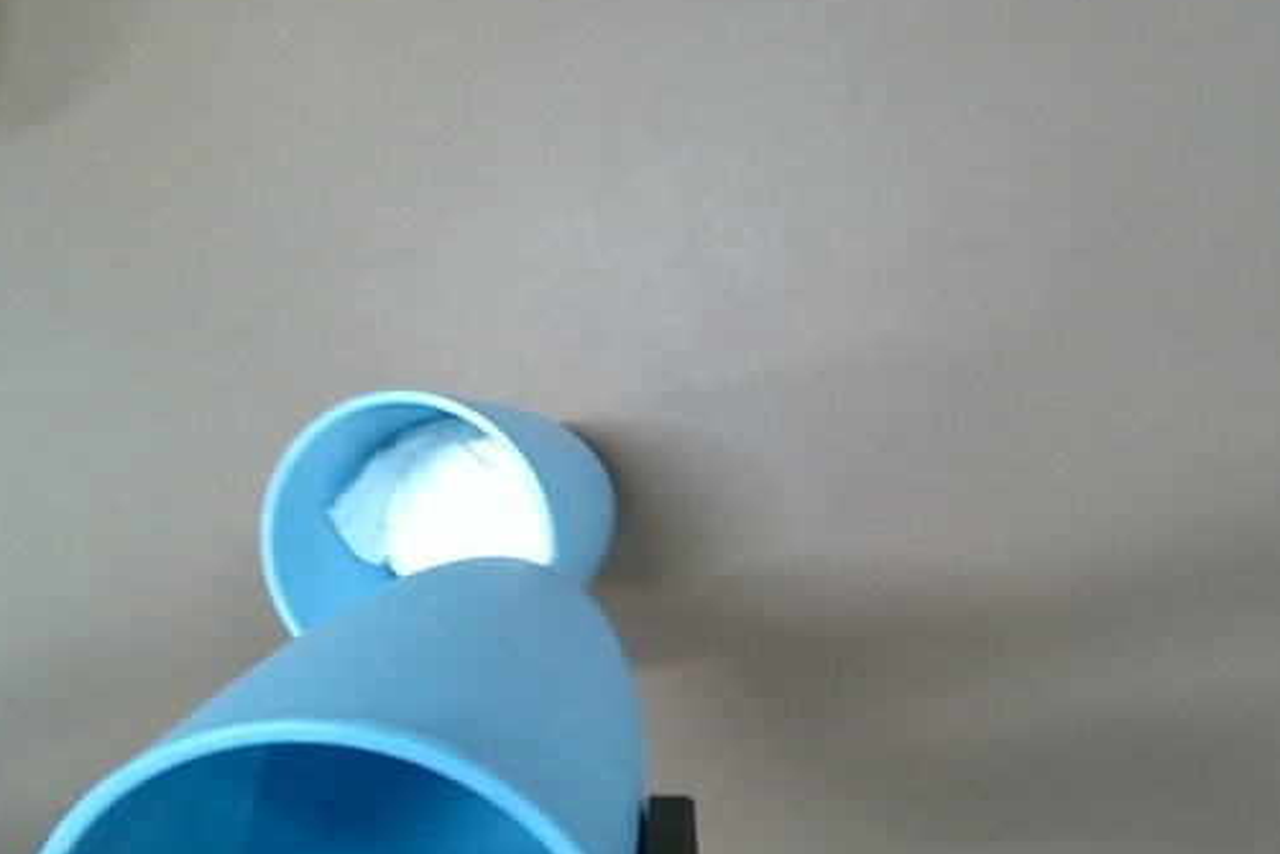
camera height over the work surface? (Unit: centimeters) It's 33cm up.
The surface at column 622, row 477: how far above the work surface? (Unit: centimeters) It's 0cm up.
